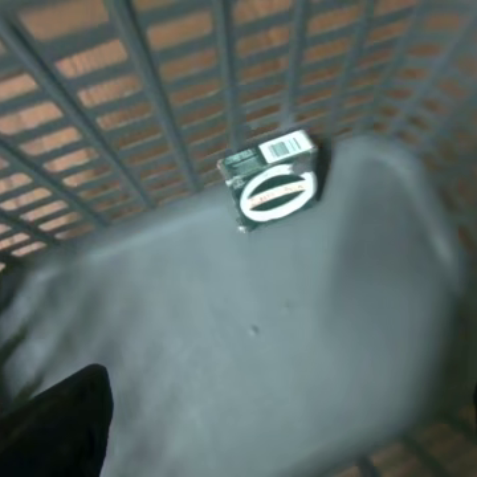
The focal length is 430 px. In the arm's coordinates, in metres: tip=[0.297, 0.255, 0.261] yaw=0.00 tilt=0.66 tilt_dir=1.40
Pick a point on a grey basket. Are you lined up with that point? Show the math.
Grey basket: at (54, 119)
Where the gripper would land if lowered vertically: (249, 341)
Offset right in the picture ≈ -0.093 m
Offset up in the picture ≈ 0.101 m
Picture right, in the arm's axes = (cos(yaw), sin(yaw)) = (cos(0.00), sin(0.00)) = (1.000, 0.000)
Picture up, in the arm's axes = (-sin(yaw), cos(yaw)) = (0.000, 1.000)
Move = offset right * picture right + offset up * picture up = -0.093 * (1.000, 0.000) + 0.101 * (0.000, 1.000) = (-0.093, 0.101) m
New position = tip + move = (0.297, 0.255) + (-0.093, 0.101) = (0.204, 0.356) m
Distance to move = sqrt((-0.093)^2 + 0.101^2) = 0.137 m
Lined up (within 0.02 m)? 0.137 >= 0.02, so no
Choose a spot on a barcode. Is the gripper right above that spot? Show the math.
Barcode: at (284, 147)
Where the gripper would land if lowered vertically: (249, 341)
Offset right in the picture ≈ 0.017 m
Offset up in the picture ≈ 0.131 m
Picture right, in the arm's axes = (cos(yaw), sin(yaw)) = (cos(0.00), sin(0.00)) = (1.000, 0.000)
Picture up, in the arm's axes = (-sin(yaw), cos(yaw)) = (0.000, 1.000)
Move = offset right * picture right + offset up * picture up = 0.017 * (1.000, 0.000) + 0.131 * (0.000, 1.000) = (0.017, 0.131) m
New position = tip + move = (0.297, 0.255) + (0.017, 0.131) = (0.314, 0.386) m
Distance to move = sqrt(0.017^2 + 0.131^2) = 0.132 m
Lined up (within 0.02 m)? 0.132 >= 0.02, so no
